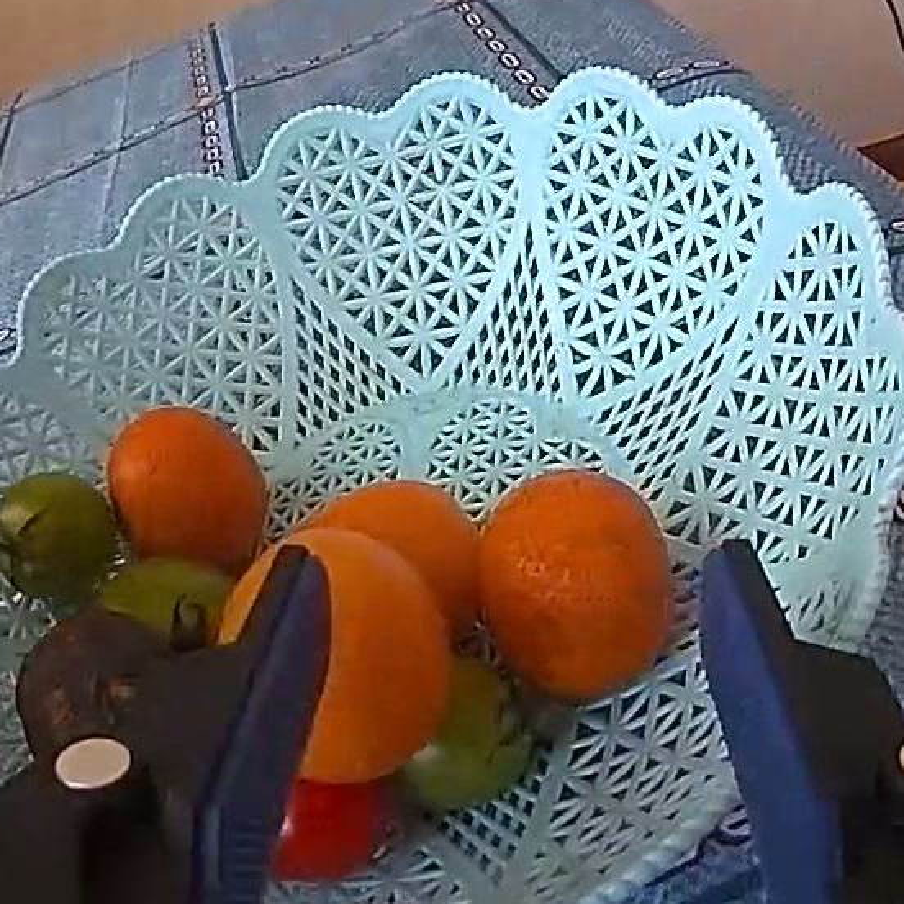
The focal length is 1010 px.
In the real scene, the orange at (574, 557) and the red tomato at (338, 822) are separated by two inches, point to point.
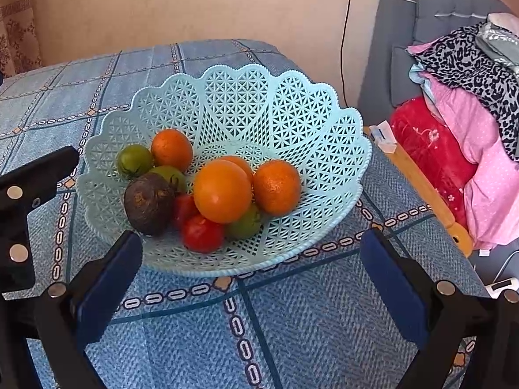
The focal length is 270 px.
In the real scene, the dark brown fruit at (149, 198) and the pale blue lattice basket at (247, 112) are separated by six inches, point to point.
